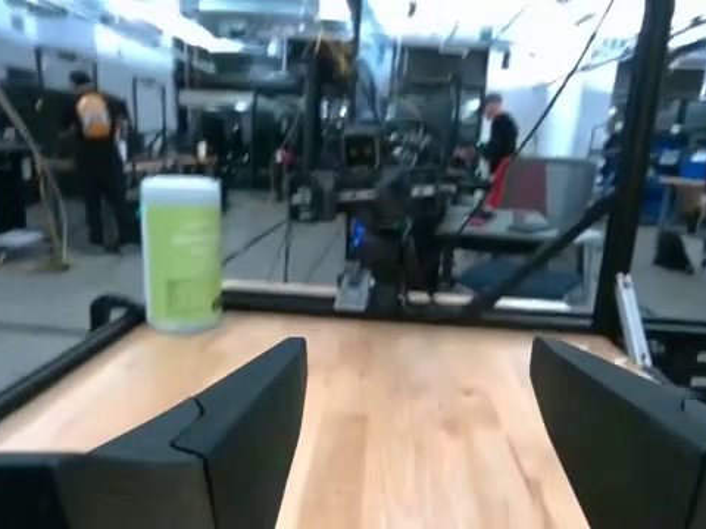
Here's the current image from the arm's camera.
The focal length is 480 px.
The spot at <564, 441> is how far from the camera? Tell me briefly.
The depth is 3.5 inches.
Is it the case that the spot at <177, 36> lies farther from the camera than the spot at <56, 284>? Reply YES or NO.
YES.
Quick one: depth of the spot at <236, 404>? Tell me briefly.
2.8 inches.
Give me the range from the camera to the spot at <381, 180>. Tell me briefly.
Around 21.5 inches.
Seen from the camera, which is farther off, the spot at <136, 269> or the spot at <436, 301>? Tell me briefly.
The spot at <136, 269>.
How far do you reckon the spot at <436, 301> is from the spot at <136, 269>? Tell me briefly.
That's roughly 145.5 inches.
